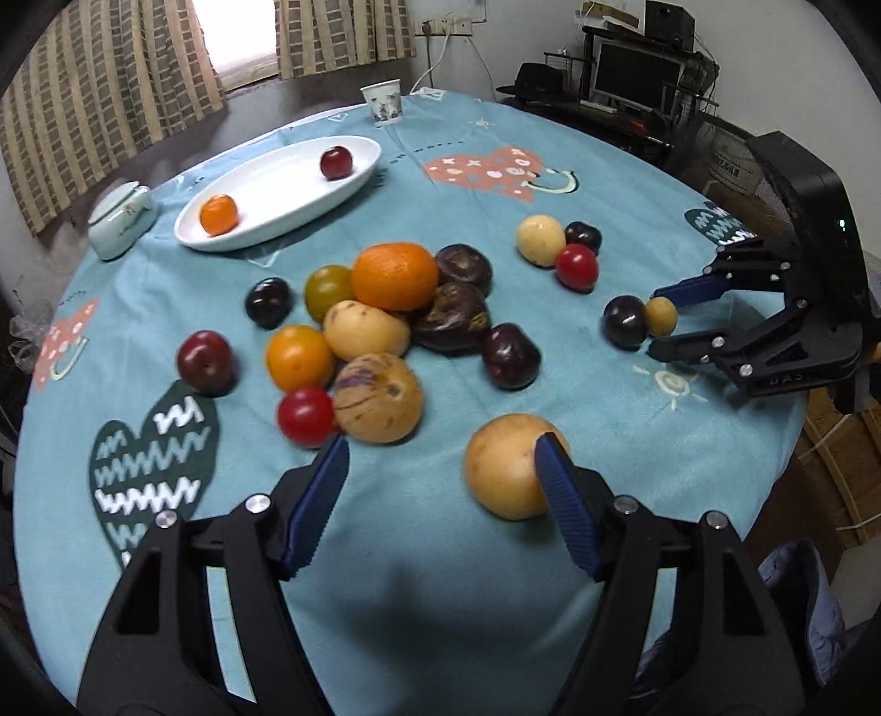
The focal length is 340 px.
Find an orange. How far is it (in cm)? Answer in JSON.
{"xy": [392, 277], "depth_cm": 15.7}
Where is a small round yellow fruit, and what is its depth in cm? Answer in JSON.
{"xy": [539, 234], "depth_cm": 22.0}
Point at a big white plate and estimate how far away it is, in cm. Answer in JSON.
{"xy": [279, 190], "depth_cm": 34.7}
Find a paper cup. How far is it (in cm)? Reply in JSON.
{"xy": [384, 98], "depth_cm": 46.1}
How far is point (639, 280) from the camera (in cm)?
22.6
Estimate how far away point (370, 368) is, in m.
0.14
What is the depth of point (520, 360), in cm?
16.2
